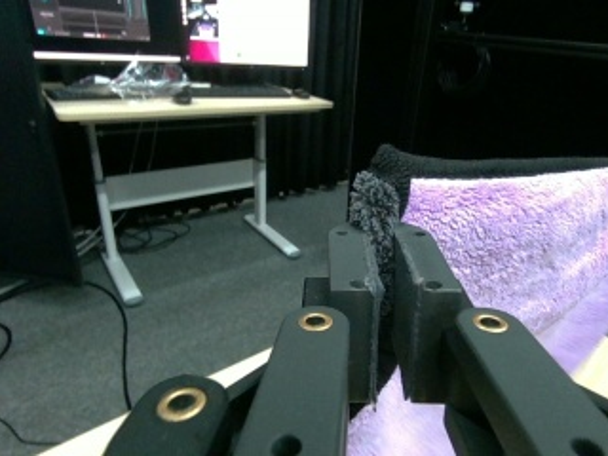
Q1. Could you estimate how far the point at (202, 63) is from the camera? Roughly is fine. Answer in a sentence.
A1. The point at (202, 63) has a depth from the camera of 1.9 metres.

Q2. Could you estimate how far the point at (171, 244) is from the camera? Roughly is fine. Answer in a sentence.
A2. The point at (171, 244) has a depth from the camera of 2.2 metres.

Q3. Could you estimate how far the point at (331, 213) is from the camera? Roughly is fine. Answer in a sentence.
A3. The point at (331, 213) has a depth from the camera of 2.6 metres.

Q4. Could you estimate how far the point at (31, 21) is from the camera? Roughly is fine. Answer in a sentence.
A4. The point at (31, 21) has a depth from the camera of 1.5 metres.

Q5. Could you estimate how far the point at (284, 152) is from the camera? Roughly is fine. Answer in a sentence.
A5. The point at (284, 152) has a depth from the camera of 2.8 metres.

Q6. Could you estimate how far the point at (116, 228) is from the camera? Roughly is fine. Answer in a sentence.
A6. The point at (116, 228) has a depth from the camera of 2.3 metres.

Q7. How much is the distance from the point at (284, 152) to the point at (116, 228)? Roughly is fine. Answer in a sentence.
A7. In the real scene, the point at (284, 152) and the point at (116, 228) are separated by 1.1 metres, point to point.

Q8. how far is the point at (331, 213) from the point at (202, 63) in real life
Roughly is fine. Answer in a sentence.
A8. The straight-line distance between the point at (202, 63) and the point at (331, 213) is 1.2 metres.

